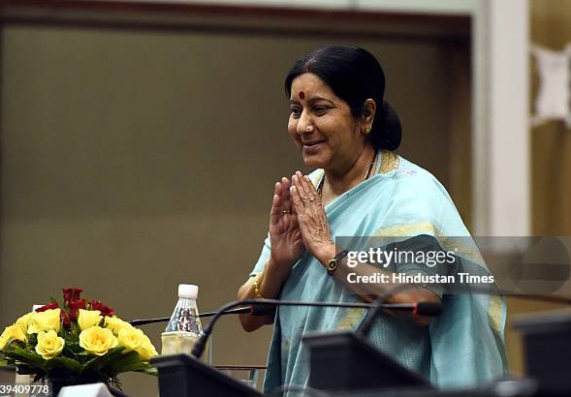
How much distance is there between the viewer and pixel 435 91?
12.0m

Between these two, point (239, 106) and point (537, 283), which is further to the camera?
point (239, 106)

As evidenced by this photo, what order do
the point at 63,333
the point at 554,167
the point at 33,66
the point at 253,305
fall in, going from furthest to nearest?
the point at 33,66, the point at 554,167, the point at 253,305, the point at 63,333

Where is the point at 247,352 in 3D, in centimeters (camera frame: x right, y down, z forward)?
(-19, 76, 1132)

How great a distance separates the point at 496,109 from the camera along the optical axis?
9.95 m

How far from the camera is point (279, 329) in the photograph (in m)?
5.04

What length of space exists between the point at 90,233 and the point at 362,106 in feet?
22.5

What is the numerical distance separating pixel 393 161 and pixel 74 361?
115cm

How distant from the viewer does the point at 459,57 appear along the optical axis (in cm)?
1206

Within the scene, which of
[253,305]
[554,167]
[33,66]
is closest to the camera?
[253,305]

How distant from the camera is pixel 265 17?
36.0 feet

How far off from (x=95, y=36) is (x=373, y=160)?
22.0 ft

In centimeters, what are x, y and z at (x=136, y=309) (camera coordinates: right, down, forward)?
(-75, 56, 1157)

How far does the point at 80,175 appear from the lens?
1174 cm

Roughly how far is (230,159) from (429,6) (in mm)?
1734

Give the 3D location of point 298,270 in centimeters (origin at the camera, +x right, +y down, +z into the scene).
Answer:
(3, 16, 501)

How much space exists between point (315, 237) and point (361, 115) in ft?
1.15

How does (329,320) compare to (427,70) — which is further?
(427,70)

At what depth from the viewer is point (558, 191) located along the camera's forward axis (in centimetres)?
979

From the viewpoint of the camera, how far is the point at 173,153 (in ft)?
38.8

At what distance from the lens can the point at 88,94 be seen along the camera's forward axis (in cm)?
1167

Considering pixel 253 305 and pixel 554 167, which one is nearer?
pixel 253 305

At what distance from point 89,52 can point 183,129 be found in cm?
61
